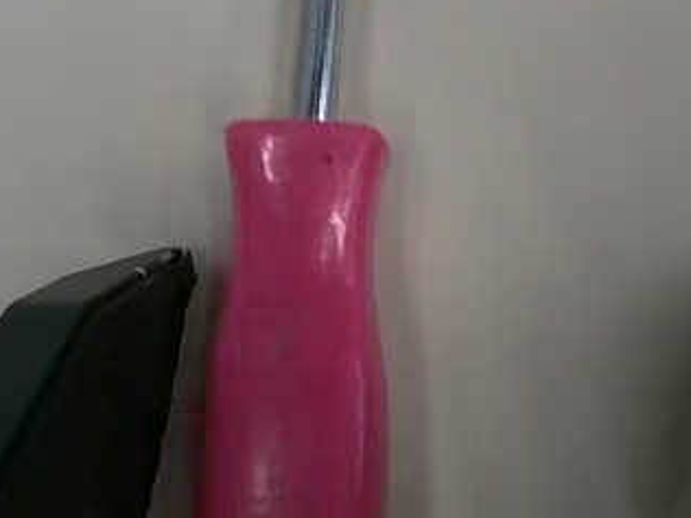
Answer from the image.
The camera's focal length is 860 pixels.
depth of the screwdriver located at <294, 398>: 9 centimetres
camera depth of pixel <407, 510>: 10 centimetres
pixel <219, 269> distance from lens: 11 centimetres
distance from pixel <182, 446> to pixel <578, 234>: 5 centimetres
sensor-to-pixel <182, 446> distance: 10 centimetres
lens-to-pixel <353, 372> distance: 9 centimetres
